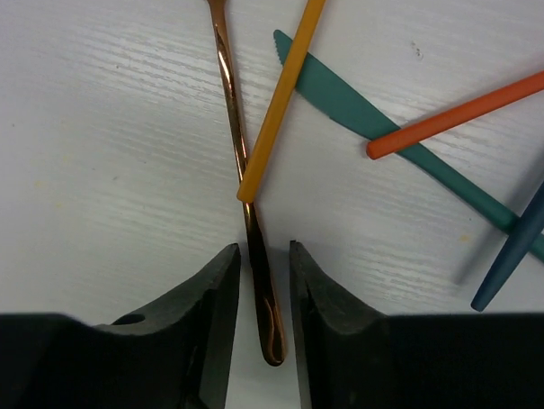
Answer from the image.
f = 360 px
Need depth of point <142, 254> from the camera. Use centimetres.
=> 16.0 cm
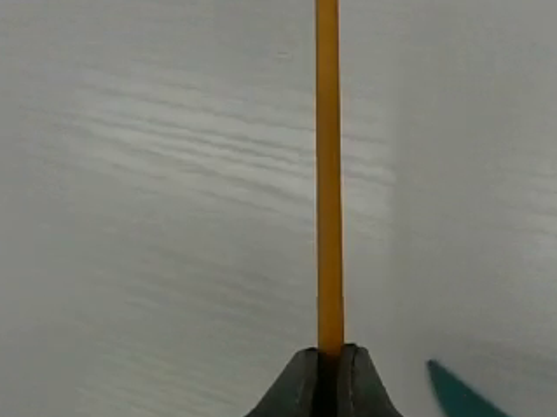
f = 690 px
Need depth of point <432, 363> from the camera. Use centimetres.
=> 20.2 cm
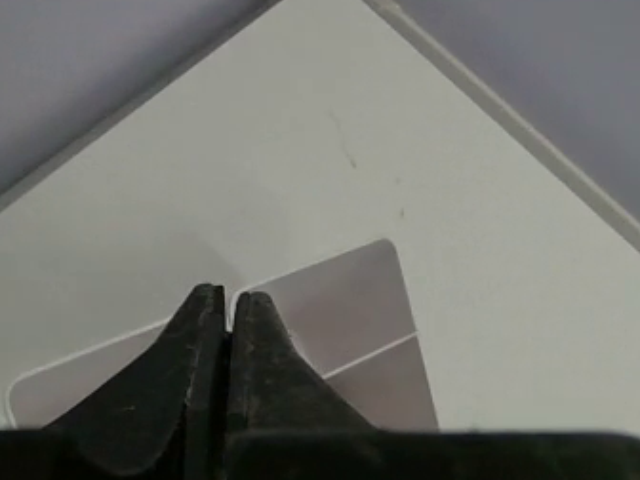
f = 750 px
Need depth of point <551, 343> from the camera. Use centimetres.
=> 55.0 cm
